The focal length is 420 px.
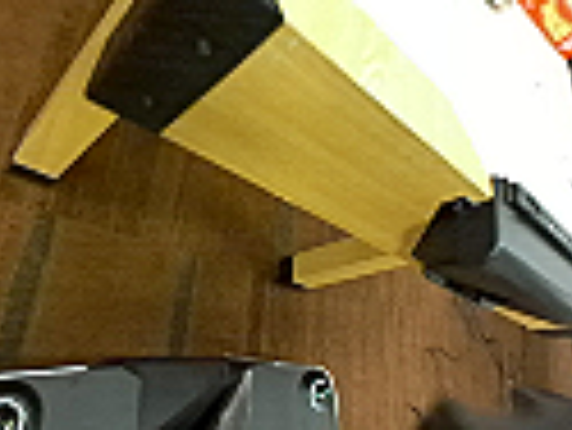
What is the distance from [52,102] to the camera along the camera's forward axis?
634mm

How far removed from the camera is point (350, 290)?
54.24 inches

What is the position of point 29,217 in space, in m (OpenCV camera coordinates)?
(-0.492, 0.004, 0.831)

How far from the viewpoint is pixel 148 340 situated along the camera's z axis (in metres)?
0.92

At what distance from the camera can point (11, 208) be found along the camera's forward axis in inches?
32.10

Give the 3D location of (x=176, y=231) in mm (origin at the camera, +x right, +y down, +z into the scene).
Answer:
(-263, 39, 1021)

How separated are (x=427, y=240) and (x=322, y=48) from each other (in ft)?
0.72

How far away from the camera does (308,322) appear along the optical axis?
4.019 ft

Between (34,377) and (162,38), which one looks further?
(34,377)

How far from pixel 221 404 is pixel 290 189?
24.4cm

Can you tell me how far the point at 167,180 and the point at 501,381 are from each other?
70.54 inches

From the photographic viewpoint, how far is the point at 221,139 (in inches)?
11.90

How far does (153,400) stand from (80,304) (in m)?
0.29

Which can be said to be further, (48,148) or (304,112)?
(48,148)

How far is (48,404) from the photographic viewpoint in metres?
0.54

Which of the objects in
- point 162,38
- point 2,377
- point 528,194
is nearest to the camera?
point 162,38

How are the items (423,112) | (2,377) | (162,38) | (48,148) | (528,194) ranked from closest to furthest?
1. (162,38)
2. (423,112)
3. (528,194)
4. (2,377)
5. (48,148)

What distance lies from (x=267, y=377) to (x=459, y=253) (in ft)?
1.78

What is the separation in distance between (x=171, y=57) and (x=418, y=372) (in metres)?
1.54

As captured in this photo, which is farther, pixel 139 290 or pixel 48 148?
pixel 139 290

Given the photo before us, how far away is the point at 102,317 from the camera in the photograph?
86.9 centimetres

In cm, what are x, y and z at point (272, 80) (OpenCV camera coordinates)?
(-0.8, -7.8, 24.2)

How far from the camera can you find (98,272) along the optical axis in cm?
88.5
